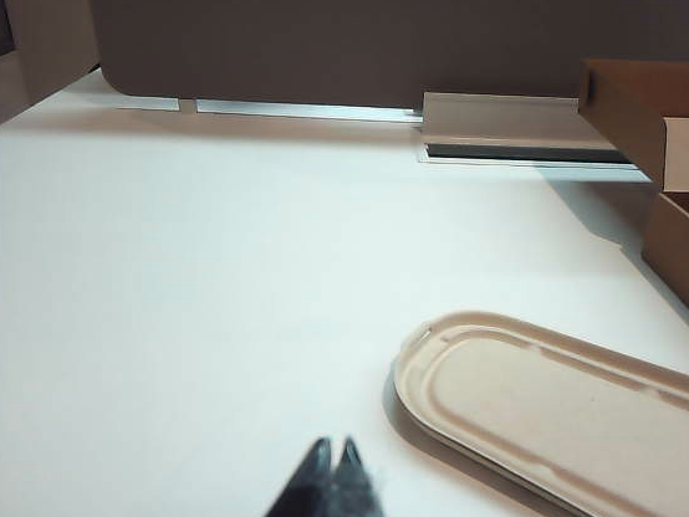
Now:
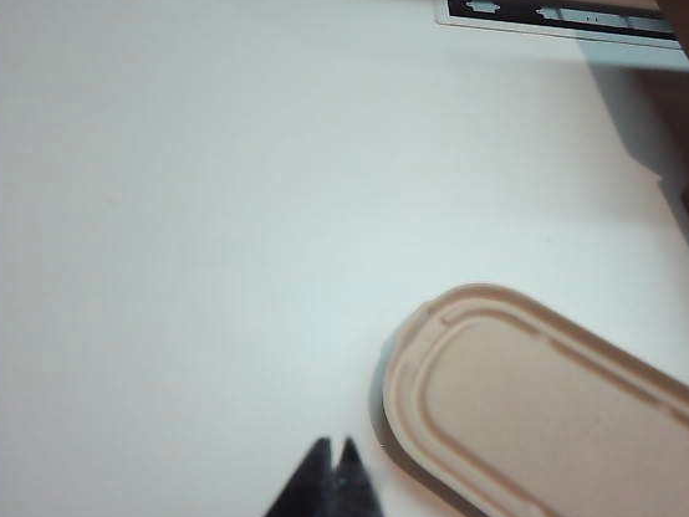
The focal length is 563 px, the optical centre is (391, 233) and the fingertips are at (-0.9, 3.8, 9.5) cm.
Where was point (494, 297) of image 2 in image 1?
[486, 323]
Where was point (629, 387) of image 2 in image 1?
[617, 377]
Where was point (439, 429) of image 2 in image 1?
[449, 413]
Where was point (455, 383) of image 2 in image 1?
[459, 381]
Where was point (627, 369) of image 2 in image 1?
[612, 365]
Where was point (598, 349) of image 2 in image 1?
[584, 352]
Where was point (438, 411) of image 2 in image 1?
[446, 401]
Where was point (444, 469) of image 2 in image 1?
[455, 438]
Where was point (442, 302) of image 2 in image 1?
[440, 323]
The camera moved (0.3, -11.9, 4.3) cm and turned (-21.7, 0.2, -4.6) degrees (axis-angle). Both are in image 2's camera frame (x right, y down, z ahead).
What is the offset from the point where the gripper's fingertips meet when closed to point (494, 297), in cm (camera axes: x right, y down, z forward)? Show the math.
Match in image 1: (486, 323)
Lens distortion: small
Without the rotation = (486, 323) rotated by (21.7, -0.2, 4.6) degrees = (486, 115)
Disparity in y = 115 − 297 = -182 px
Pixels from centre = 115 − 233 = -118 px
Depth = (focal length × move down − pixels from centre × move ahead) / disparity = (563 × (-11.9) − (-118) × 4.3) / (-182) = (-6699.7 − (-507.4)) / (-182) = -6192.3 / (-182) = 34.0 cm
Right of the camera = (x − centre x) × depth / focal length = (494 − 391) × 34.0 / 563 = 6.2 cm
Down from the camera = (y − centre y) × depth / focal length = (297 − 233) × 34.0 / 563 = 3.9 cm
Offset = (right, down, depth) − fingertips = (6.2, 3.9, 34.0) − (-0.9, 3.8, 9.5) = (7.1, 0.1, 24.5) cm
Would the fingertips close on that exact spot? no
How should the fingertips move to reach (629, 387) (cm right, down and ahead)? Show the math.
Match in image 1: (617, 377)
Lens distortion: small
Without the rotation = (617, 377) rotated by (21.7, -0.2, 4.6) degrees = (605, 178)
Disparity in y = 178 − 387 = -209 px
Pixels from centre = 178 − 233 = -55 px
Depth = (focal length × move down − pixels from centre × move ahead) / disparity = (563 × (-11.9) − (-55) × 4.3) / (-209) = (-6699.7 − (-236.5)) / (-209) = -6463.2 / (-209) = 30.9 cm
Right of the camera = (x − centre x) × depth / focal length = (629 − 391) × 30.9 / 563 = 13.1 cm
Down from the camera = (y − centre y) × depth / focal length = (387 − 233) × 30.9 / 563 = 8.5 cm
Offset = (right, down, depth) − fingertips = (13.1, 8.5, 30.9) − (-0.9, 3.8, 9.5) = (14.0, 4.7, 21.4) cm
Would the fingertips close on that exact spot? no
